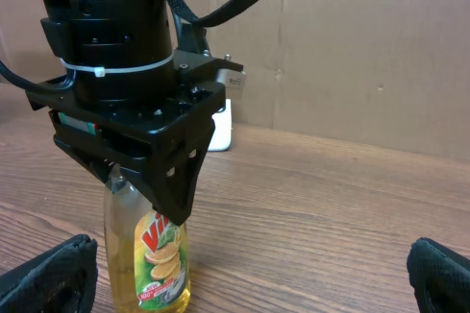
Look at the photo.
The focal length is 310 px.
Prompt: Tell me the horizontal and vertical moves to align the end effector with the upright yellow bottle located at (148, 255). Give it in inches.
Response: 3.1 inches left, 3.7 inches down

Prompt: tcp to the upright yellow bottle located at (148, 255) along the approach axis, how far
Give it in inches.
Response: 3.6 inches

